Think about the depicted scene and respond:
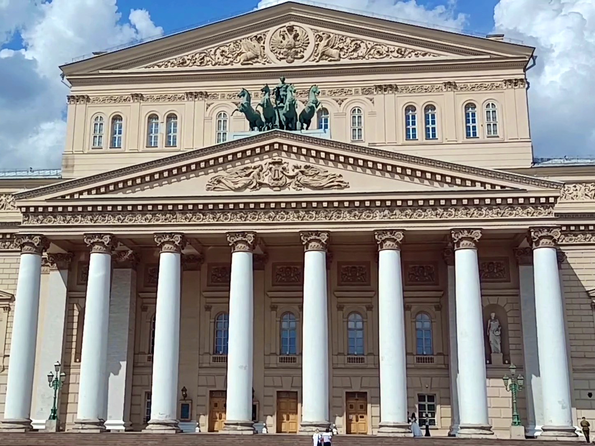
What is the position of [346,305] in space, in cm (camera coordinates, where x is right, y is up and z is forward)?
(219, -369, 3535)

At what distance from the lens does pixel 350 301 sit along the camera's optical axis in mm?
35322

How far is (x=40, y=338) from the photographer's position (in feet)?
116

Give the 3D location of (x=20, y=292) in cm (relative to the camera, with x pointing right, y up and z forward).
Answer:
(-1122, -283, 3158)

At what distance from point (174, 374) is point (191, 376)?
4.46 metres

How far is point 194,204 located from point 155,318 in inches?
243

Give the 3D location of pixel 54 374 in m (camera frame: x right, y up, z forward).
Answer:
(-10.25, -6.39, 32.91)

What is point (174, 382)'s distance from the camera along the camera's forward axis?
30.4 meters

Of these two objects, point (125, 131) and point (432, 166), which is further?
point (125, 131)

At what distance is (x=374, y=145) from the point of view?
38905 millimetres

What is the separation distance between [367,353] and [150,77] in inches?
716

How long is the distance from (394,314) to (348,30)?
1707 centimetres

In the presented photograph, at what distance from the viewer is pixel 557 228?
30046mm

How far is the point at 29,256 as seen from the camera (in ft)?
104

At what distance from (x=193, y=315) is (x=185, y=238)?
17.0 feet

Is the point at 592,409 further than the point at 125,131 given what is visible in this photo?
No

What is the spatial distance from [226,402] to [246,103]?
1269cm

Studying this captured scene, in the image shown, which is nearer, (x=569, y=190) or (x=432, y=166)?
(x=432, y=166)

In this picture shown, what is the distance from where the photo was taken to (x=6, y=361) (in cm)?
3646

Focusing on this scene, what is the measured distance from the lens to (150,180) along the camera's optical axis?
31.9 metres

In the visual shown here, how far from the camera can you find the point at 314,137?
104ft
